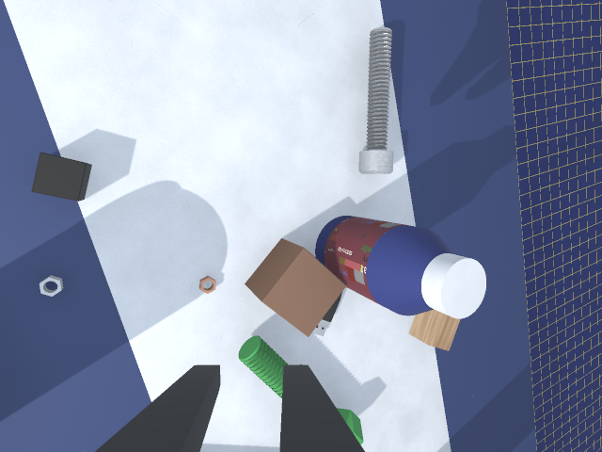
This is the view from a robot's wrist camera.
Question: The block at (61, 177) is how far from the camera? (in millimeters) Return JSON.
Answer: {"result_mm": 178}

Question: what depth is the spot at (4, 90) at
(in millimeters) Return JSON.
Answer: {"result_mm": 181}

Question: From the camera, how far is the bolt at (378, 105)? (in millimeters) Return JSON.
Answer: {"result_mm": 250}

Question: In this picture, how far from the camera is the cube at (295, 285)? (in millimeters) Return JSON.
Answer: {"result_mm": 215}

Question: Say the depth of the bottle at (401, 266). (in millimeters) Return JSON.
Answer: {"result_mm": 185}

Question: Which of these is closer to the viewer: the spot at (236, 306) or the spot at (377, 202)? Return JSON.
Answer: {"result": "spot at (236, 306)"}

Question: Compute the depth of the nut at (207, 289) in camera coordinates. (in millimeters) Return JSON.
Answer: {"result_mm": 232}

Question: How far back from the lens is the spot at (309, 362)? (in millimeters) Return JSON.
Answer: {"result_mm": 273}

